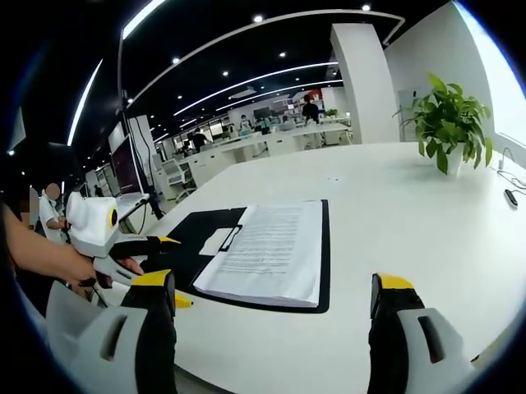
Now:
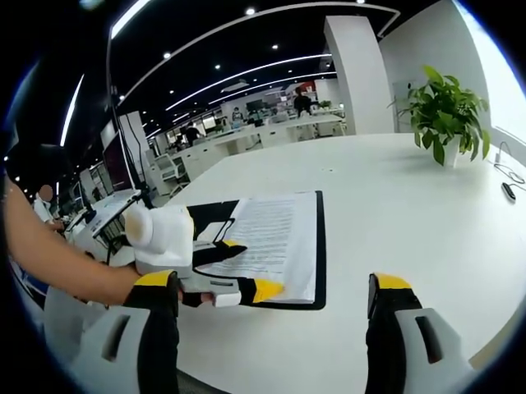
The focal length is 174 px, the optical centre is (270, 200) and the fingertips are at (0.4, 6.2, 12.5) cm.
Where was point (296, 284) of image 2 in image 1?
[300, 286]
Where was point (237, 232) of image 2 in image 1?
[244, 238]
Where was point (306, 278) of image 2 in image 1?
[311, 282]
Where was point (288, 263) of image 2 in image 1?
[293, 265]
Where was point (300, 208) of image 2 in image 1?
[306, 216]
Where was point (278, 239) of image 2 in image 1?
[283, 244]
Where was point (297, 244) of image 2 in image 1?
[302, 248]
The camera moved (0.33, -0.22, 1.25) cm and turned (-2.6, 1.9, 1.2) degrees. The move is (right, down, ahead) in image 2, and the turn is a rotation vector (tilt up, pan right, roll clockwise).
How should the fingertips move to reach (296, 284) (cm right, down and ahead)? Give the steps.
Match in image 1: (300, 286)
Lens distortion: small
With the camera's turn undone = (300, 286) rotated by (2.6, -1.9, -1.2) degrees = (295, 275)
Shift in y = 275 - 284 = -9 px, too small to triangulate
Depth ≈ 21.6 cm
Right of the camera ≈ 3.6 cm
Down from the camera ≈ 11.5 cm
Offset = (right, down, depth) - fingertips = (3.6, 11.5, 21.6) - (0.4, 6.2, 12.5) = (3.2, 5.3, 9.1) cm
If I closed now, would that point be between the fingertips? no
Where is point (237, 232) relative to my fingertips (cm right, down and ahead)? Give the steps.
Match in image 1: (244, 238)
Lens distortion: small
With the camera's turn undone = (244, 238) rotated by (2.6, -1.9, -1.2) degrees = (239, 231)
Shift in x = 239 - 237 = 2 px, too small to triangulate
Depth ≈ 36.1 cm
Right of the camera ≈ -7.0 cm
Down from the camera ≈ 6.9 cm
Offset = (right, down, depth) - fingertips = (-7.0, 6.9, 36.1) - (0.4, 6.2, 12.5) = (-7.4, 0.7, 23.6) cm
If I closed now, would that point be between the fingertips? no
